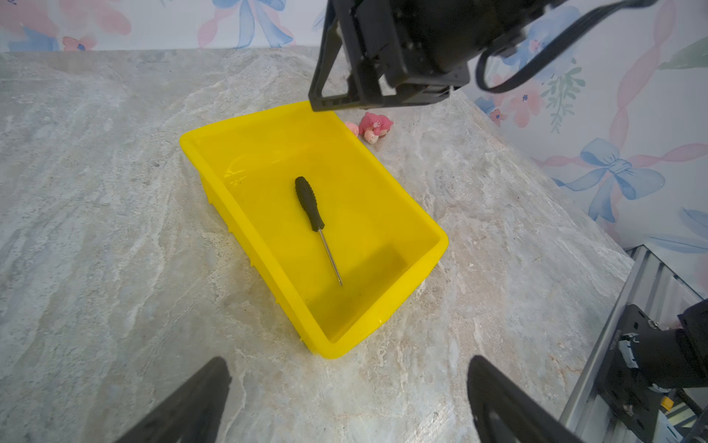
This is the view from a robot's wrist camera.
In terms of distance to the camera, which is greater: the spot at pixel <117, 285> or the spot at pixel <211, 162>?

That's the spot at pixel <211, 162>.

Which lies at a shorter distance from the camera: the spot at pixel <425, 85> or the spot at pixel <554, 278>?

The spot at pixel <425, 85>, it seems.

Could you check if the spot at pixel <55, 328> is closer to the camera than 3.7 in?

no

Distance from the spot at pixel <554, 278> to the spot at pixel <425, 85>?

The distance is about 16.2 in.

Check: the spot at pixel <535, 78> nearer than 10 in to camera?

no

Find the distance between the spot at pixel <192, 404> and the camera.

Roughly 2.8 in from the viewpoint.

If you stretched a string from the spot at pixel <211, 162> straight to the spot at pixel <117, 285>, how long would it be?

~5.5 in

